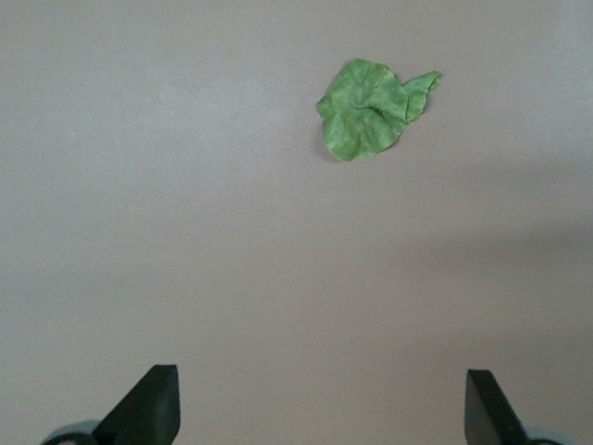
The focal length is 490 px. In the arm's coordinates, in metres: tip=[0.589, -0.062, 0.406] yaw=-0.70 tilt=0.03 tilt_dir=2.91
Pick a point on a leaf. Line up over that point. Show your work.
Leaf: at (365, 109)
Spot straight below the gripper: (354, 226)
Gap right in the image ≈ 0.016 m
Gap up in the image ≈ 0.133 m
Image right, in the arm's axes = (cos(yaw), sin(yaw)) = (cos(-0.70), sin(-0.70)) = (0.765, -0.644)
Image up, in the arm's axes = (-sin(yaw), cos(yaw)) = (0.644, 0.765)
Move = gap right * image right + gap up * image up = 0.016 * (0.765, -0.644) + 0.133 * (0.644, 0.765) = (0.098, 0.091) m
Target = tip + move = (0.589, -0.062) + (0.098, 0.091) = (0.687, 0.029) m
Length of the move = sqrt(0.098^2 + 0.091^2) = 0.134 m
Lined up to begin with (within 0.02 m)? 0.134 >= 0.02, so no
